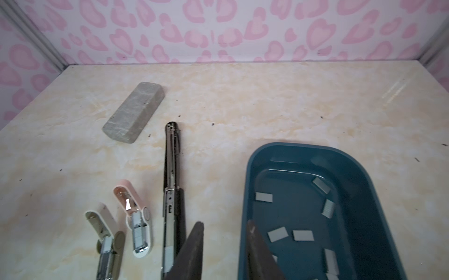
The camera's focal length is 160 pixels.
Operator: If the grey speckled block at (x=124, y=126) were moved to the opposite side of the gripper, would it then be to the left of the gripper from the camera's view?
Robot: No.
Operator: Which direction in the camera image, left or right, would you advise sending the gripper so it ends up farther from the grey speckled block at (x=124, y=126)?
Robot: Right.
